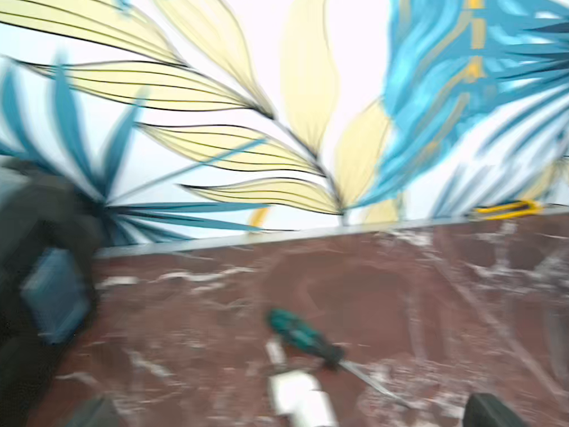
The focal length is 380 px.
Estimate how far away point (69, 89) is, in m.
0.39
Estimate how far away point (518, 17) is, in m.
0.48
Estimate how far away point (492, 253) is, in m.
0.60
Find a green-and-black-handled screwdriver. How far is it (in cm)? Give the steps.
Pixel: (291, 327)
Endpoints: (269, 313), (383, 394)
Apparent size = √((383 - 269)² + (394 - 313)²) = 140 px
True size ≈ 15.2 cm
Depth = focal length · true size / apparent size = 380 · 15.2 / 140 = 41.3 cm
